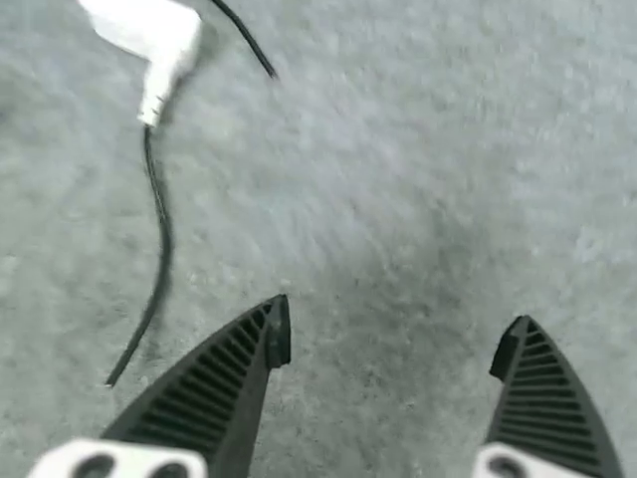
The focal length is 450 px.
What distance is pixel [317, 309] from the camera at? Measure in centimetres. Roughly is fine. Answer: Somewhere near 23 cm.
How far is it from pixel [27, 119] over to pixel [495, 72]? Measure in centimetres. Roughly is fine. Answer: Just about 26 cm.
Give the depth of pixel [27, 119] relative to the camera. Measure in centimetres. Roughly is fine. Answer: Estimated at 21 cm.
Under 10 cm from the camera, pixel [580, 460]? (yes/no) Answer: Yes.
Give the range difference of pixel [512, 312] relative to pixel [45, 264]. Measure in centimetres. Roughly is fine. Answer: 5 cm farther.
